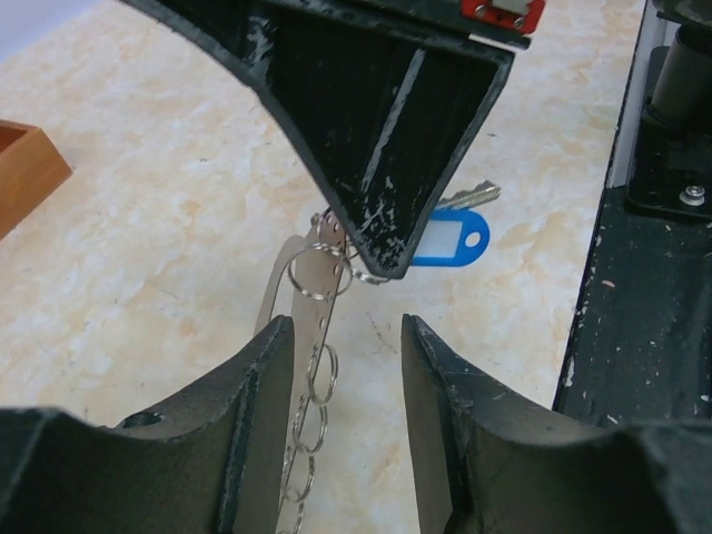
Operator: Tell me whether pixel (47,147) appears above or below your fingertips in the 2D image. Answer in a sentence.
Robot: In the 2D image, pixel (47,147) is above the fingertips.
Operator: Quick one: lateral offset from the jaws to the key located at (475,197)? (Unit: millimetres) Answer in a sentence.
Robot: Taken left-right from the claw, the key located at (475,197) is located 45 mm to the right.
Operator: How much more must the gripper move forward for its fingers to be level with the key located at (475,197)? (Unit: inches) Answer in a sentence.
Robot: Measured along the approach axis, the fingertips are short of the key located at (475,197) by 1.8 in.
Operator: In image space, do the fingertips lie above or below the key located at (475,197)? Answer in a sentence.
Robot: In the camera image, the fingertips are below the key located at (475,197).
